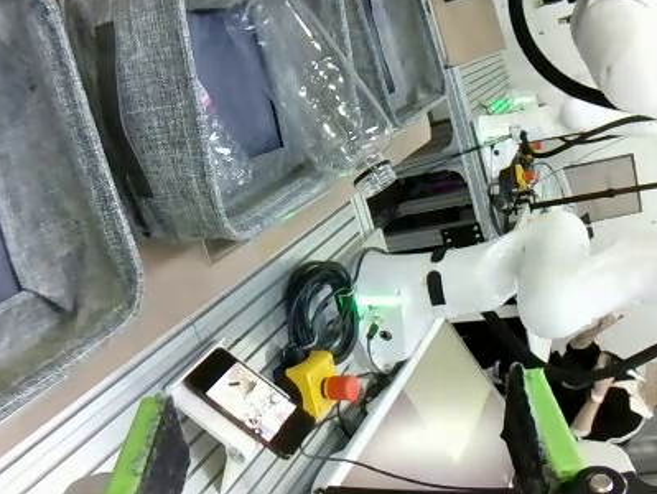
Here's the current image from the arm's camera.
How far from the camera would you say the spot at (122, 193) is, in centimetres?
The depth is 42.9 centimetres.
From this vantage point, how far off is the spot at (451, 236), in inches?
Maybe 87.9 inches.
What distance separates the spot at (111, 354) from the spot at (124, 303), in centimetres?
Approximately 8.4 centimetres.
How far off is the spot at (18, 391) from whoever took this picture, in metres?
Close to 0.269 metres.
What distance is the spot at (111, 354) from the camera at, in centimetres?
41.3 centimetres from the camera.
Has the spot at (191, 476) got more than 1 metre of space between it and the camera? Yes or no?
No.
